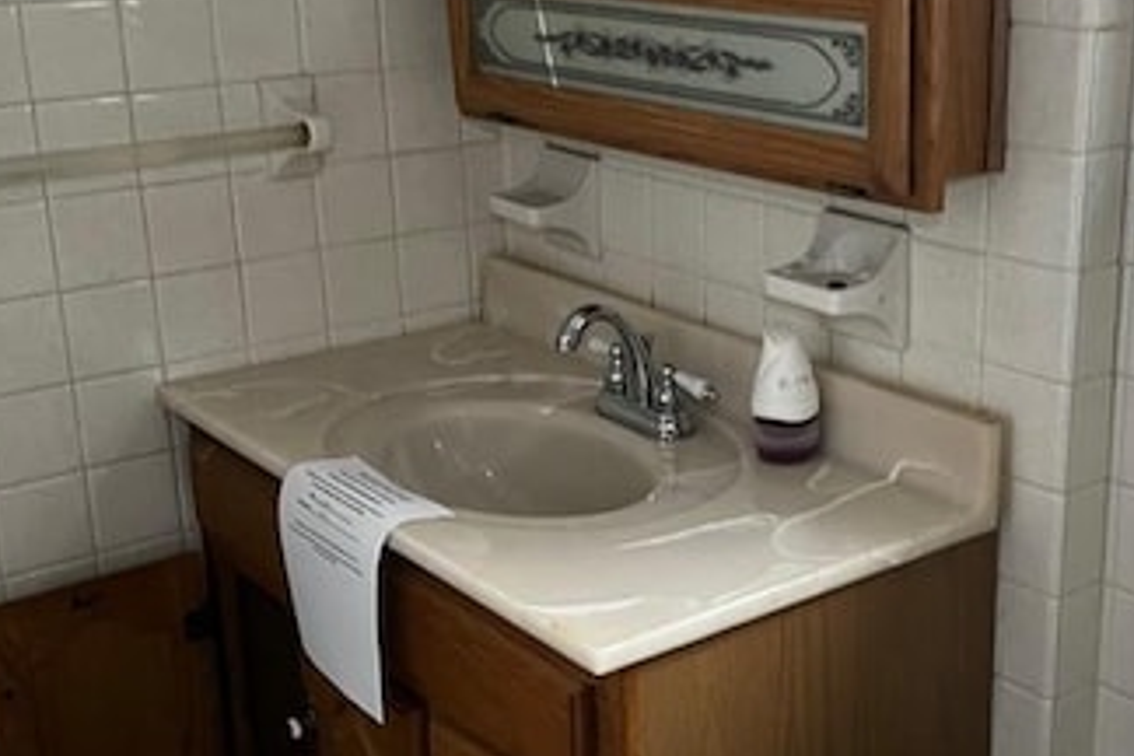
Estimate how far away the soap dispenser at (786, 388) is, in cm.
169.0
